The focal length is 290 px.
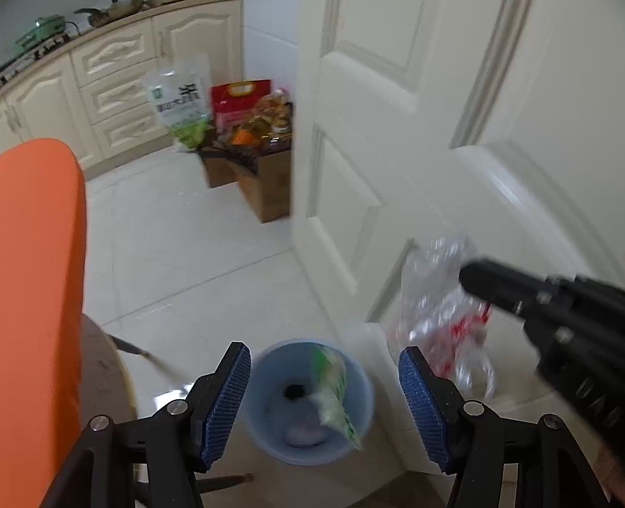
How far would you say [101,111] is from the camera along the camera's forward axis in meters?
1.10

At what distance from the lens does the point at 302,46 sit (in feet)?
1.56

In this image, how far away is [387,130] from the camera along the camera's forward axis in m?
0.34

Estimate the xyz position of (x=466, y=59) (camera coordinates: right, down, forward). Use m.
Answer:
(0.130, -0.170, 0.191)

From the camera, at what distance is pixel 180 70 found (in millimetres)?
1118

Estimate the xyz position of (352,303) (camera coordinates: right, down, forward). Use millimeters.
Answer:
(89, 109, 653)

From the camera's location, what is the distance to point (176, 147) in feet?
4.75

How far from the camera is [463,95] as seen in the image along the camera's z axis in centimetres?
21.5

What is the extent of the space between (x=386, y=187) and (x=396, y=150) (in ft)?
0.20

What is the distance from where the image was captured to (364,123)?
0.39 meters

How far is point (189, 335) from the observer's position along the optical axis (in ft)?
2.88

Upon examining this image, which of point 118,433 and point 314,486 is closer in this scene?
point 118,433

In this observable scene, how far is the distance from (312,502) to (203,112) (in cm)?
162.4

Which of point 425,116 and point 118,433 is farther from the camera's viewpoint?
point 425,116

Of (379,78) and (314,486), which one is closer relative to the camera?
(379,78)

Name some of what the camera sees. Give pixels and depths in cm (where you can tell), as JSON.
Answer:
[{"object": "white door", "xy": [462, 113], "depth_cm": 22.5}, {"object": "green wrapper", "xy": [334, 398]}, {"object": "orange table", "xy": [19, 300]}, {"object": "bin", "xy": [271, 398], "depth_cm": 68.9}]

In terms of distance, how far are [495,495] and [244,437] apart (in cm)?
83.9

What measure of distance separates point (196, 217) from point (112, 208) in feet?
1.59
